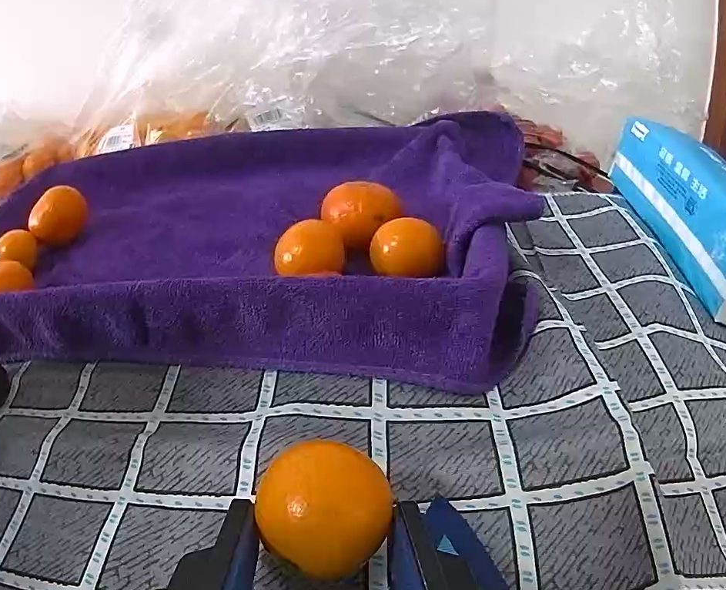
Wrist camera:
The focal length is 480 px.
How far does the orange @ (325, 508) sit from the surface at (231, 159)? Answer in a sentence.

The direct distance between the surface at (231, 159) and the orange @ (325, 508) works out to 0.295 metres.

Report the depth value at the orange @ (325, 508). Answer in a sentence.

Looking through the camera, the orange @ (325, 508) is about 0.095 metres away.

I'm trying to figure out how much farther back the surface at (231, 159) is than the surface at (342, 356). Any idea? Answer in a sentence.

Behind the surface at (342, 356), at a greater camera distance, sits the surface at (231, 159), by 0.165 metres.

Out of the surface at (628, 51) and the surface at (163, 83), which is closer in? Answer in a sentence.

The surface at (628, 51) and the surface at (163, 83) differ in depth, and the closer of them is the surface at (628, 51).

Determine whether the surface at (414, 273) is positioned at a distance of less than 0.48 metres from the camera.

yes

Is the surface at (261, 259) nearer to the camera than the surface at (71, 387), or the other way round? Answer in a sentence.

Weighing the surface at (71, 387) against the surface at (261, 259) for camera distance, the nearer is the surface at (71, 387).

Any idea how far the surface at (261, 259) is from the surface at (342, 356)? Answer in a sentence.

The actual distance between the surface at (261, 259) and the surface at (342, 356) is close to 0.092 metres.

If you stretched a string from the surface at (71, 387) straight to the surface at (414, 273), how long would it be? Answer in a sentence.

The 3D distance between the surface at (71, 387) and the surface at (414, 273) comes to 0.157 metres.

